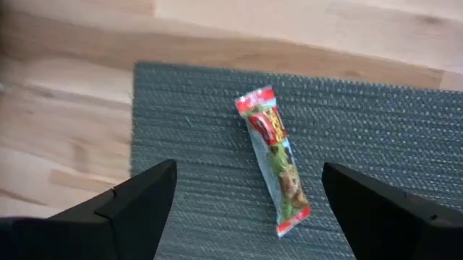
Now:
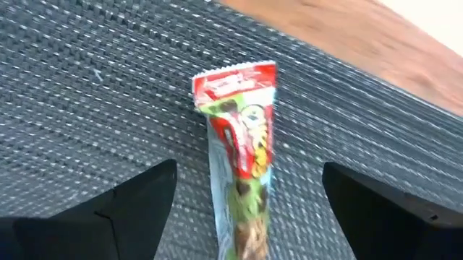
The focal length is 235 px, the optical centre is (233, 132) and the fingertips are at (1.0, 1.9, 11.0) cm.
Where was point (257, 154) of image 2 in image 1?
[277, 130]
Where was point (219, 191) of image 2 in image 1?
[263, 163]
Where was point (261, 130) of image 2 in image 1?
[275, 118]
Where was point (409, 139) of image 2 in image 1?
[361, 104]
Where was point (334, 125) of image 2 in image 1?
[316, 109]
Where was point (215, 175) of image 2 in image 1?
[259, 154]
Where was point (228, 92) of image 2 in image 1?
[253, 105]
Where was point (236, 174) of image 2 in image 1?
[269, 143]
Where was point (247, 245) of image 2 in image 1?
[289, 188]
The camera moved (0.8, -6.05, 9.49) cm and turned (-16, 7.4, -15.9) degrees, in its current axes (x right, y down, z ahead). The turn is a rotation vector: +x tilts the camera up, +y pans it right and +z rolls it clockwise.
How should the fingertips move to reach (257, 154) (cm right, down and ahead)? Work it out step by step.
Same point in image 1: (277, 130)
Lens distortion: small
With the camera's turn undone = (277, 130) rotated by (16, -7.4, 15.9) degrees = (255, 72)
Disparity in y = 72 - 154 = -82 px
Pixels from centre = 72 - 132 = -60 px
Depth = (focal length · move down - pixels from centre · move ahead) / disparity = (235 · (-6.05) - (-60) · 9.49) / (-82) = (-1421.75 - (-569.4)) / (-82) = -852.35 / (-82) = 10.4 cm
Right of the camera = (x - centre x) · depth / focal length = (257 - 233) · 10.4 / 235 = 1.1 cm
Down from the camera = (y - centre y) · depth / focal length = (154 - 132) · 10.4 / 235 = 1.0 cm
Offset = (right, down, depth) - fingertips = (1.1, 1.0, 10.4) - (1.0, 1.9, 11.0) = (0.1, -0.9, -0.6) cm
Between the fingers? maybe
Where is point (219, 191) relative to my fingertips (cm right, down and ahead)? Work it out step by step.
Same point in image 1: (263, 163)
Lens distortion: small
With the camera's turn undone = (263, 163) rotated by (16, -7.4, 15.9) degrees = (232, 101)
Disparity in y = 101 - 191 = -90 px
Pixels from centre = 101 - 132 = -31 px
Depth = (focal length · move down - pixels from centre · move ahead) / disparity = (235 · (-6.05) - (-31) · 9.49) / (-90) = (-1421.75 - (-294.19)) / (-90) = -1127.56 / (-90) = 12.5 cm
Right of the camera = (x - centre x) · depth / focal length = (219 - 233) · 12.5 / 235 = -0.7 cm
Down from the camera = (y - centre y) · depth / focal length = (191 - 132) · 12.5 / 235 = 3.1 cm
Offset = (right, down, depth) - fingertips = (-0.7, 3.1, 12.5) - (1.0, 1.9, 11.0) = (-1.7, 1.2, 1.5) cm
Between the fingers? maybe
